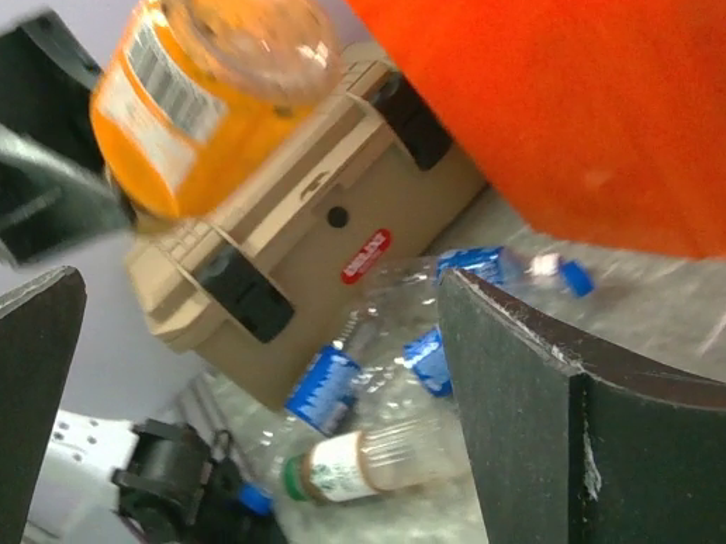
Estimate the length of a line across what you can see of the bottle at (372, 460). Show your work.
Physical size: about 5.2 cm
Edges: (365, 430), (380, 494)
Size in pixels = sqrt((380 - 365)^2 + (494 - 430)^2) = 66 px
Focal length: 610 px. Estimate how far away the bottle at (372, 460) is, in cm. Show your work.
Distance from the camera = focal length * physical size / size in pixels = 610 * 5.2 / 66 = 48.1 cm
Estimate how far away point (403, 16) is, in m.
0.49
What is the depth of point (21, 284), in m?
0.78
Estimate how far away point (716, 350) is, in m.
0.43
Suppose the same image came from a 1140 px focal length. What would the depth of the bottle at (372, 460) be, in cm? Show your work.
Distance from the camera = focal length * physical size / size in pixels = 1140 * 5.2 / 66 = 89.8 cm
